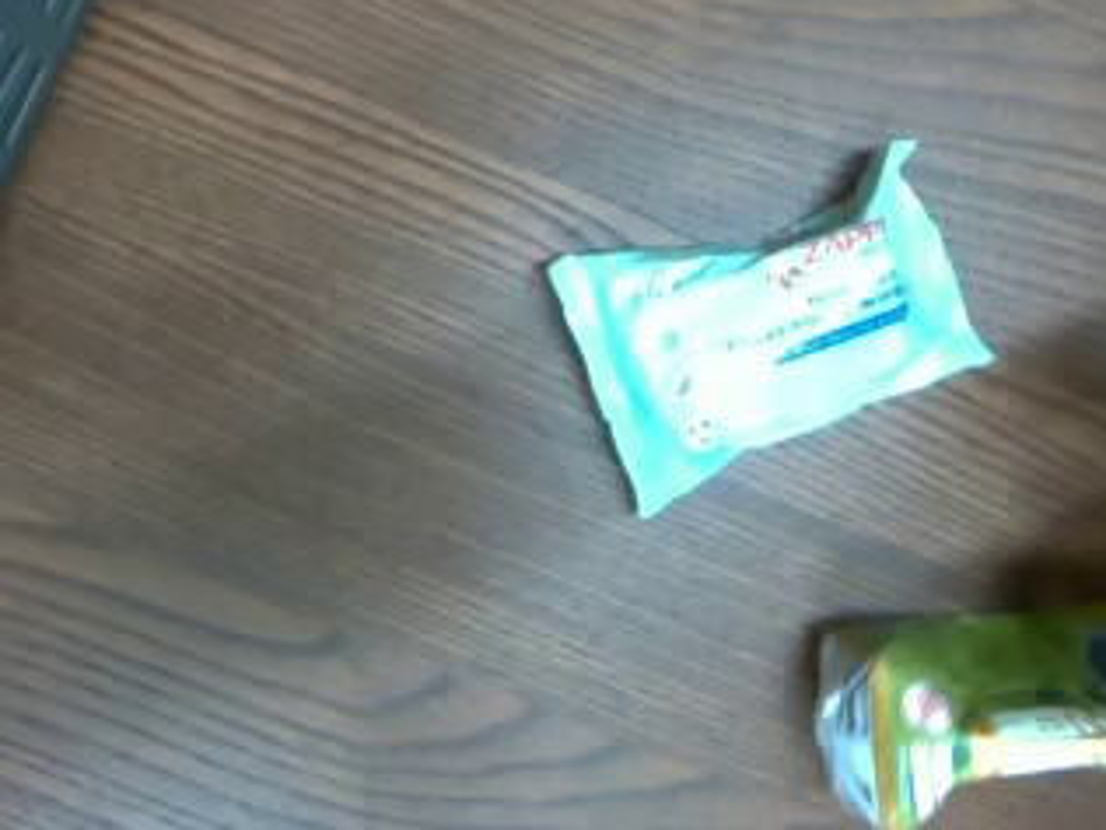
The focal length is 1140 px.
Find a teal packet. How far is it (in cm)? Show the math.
Location: (743, 344)
Endpoints: (596, 391), (946, 258)
Apparent size = √((946 − 596)² + (391 − 258)²) = 374 px
Real size ≈ 12.2 cm
Distance from the camera = focal length × real size ÷ apparent size = 1140 × 12.2 ÷ 374 = 37.2 cm
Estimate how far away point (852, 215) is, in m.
0.360
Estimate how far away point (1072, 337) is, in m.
0.391
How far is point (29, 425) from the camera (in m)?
0.358
